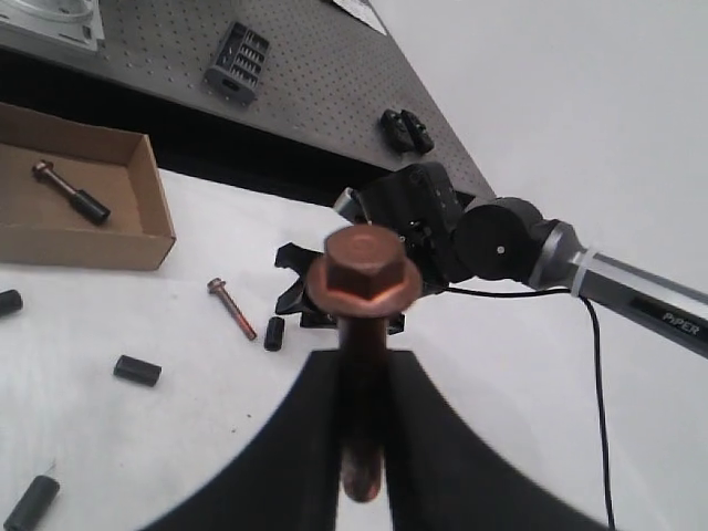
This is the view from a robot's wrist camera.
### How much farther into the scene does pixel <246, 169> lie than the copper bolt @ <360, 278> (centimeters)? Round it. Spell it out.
Sixty-seven centimetres

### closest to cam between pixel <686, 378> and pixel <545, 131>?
Pixel <686, 378>

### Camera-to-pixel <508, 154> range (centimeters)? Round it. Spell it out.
One hundred five centimetres

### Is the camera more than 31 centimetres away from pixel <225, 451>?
Yes

